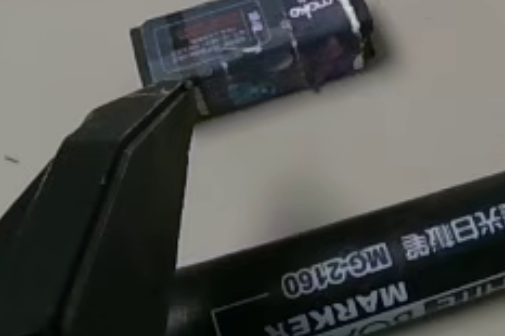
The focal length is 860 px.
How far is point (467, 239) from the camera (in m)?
0.133
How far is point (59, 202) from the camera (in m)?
0.088
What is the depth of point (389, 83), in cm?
16.4
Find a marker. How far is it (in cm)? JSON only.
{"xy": [419, 269], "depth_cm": 13.1}
